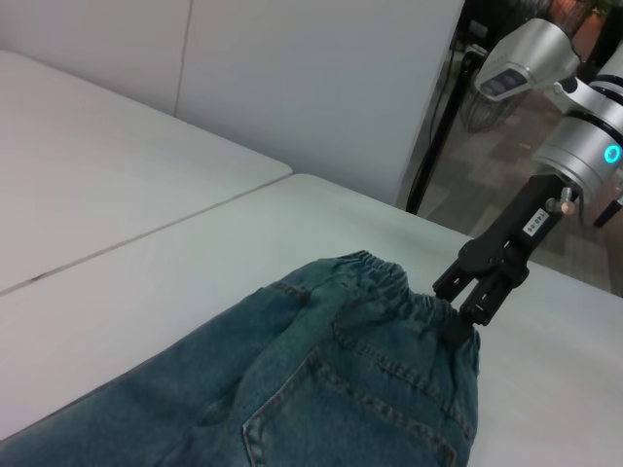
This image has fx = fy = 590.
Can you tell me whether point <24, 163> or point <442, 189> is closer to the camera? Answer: point <24, 163>
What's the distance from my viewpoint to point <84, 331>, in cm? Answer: 41.2 centimetres
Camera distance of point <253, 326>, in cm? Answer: 42.8 centimetres
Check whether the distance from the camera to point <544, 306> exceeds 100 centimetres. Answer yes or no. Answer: no
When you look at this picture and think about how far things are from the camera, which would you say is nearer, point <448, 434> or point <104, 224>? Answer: point <448, 434>
